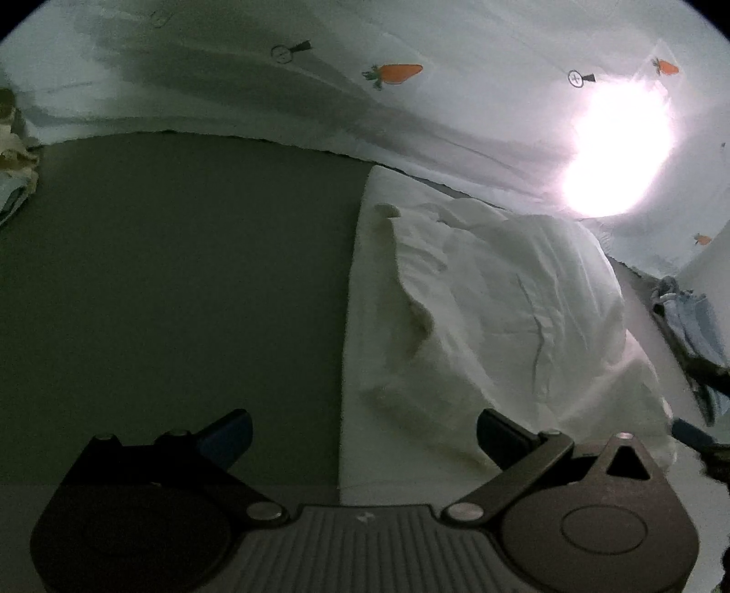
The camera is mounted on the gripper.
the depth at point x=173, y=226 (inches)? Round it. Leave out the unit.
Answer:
10
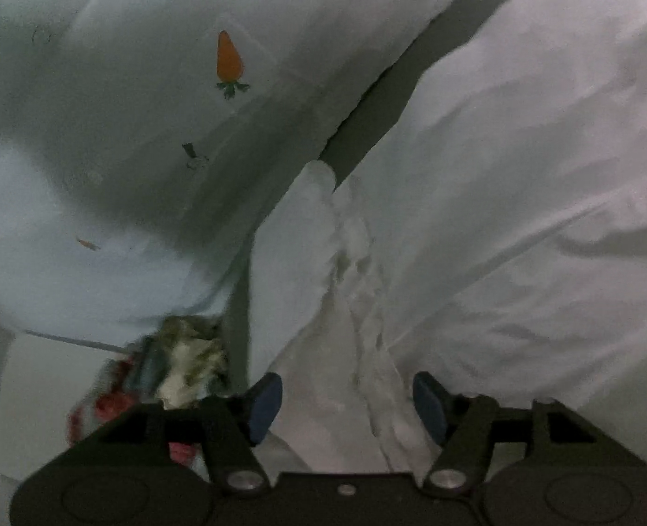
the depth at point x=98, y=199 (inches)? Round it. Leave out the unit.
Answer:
16
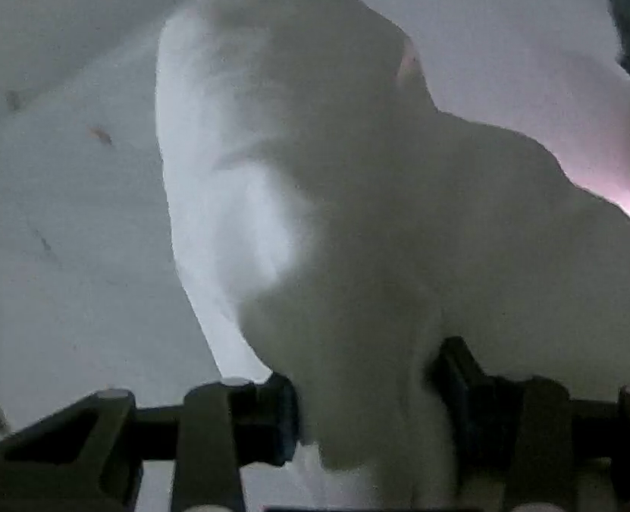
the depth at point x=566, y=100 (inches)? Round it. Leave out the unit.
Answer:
21
